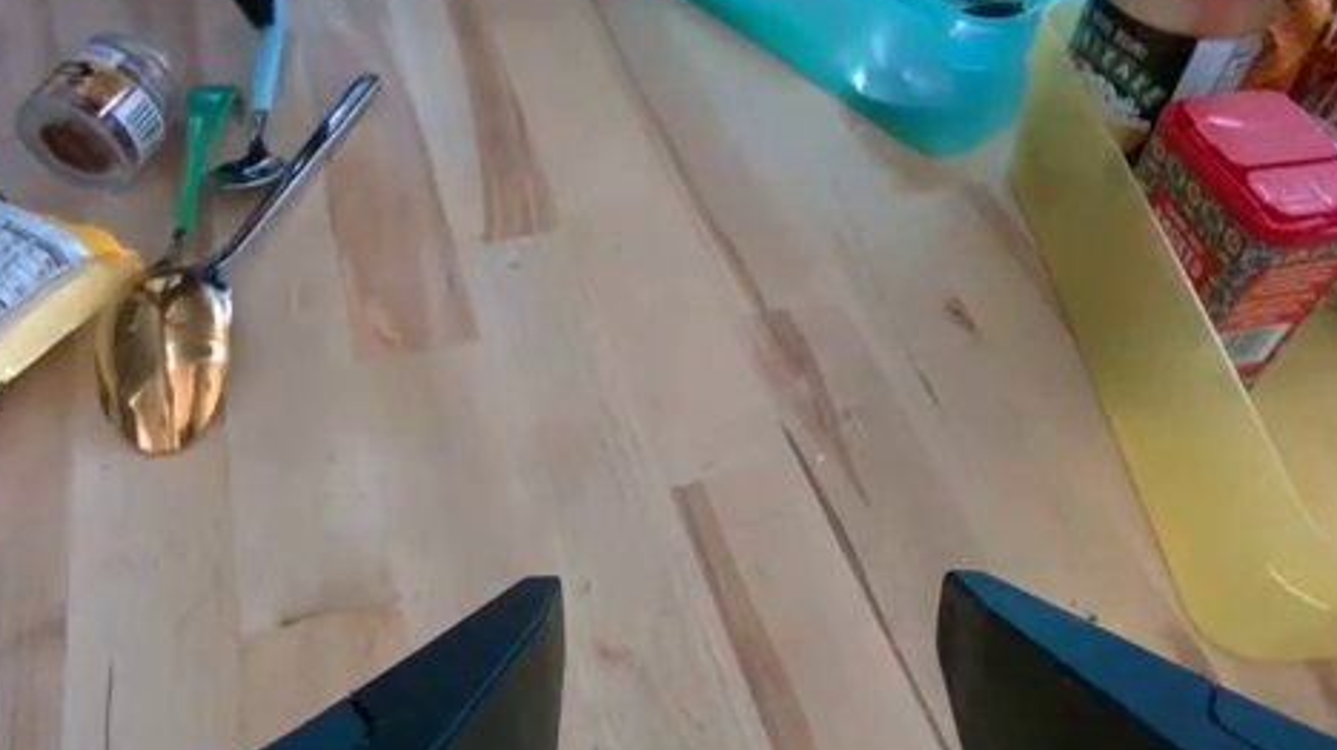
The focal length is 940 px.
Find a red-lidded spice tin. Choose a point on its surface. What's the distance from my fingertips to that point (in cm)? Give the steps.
Where the fingertips would meet: at (781, 627), depth ≈ 10.9 cm
Red-lidded spice tin: at (1272, 213), depth ≈ 26.7 cm
Forward = object depth − fingertip depth = 26.7 − 10.9 = 15.8 cm
Right of the fingertips ≈ 15.7 cm
Down from the fingertips ≈ -9.2 cm
Distance = √(forward² + right² + down²) = √(15.8² + 15.7² + (-9.2)²) = 24.1 cm
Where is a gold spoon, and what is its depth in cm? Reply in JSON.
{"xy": [164, 330], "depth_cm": 30.7}
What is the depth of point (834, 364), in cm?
33.3
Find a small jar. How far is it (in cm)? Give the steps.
Position in the image: (95, 115)
Edge pixels: (48, 168), (162, 55)
Span in the image = √((162 − 48)² + (168 − 55)²) = 161 px
Actual span ≈ 6.3 cm
Distance = focal length × actual span / span in the image = 940 × 6.3 / 161 = 36.8 cm
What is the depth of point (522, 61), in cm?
43.4
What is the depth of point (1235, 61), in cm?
31.6
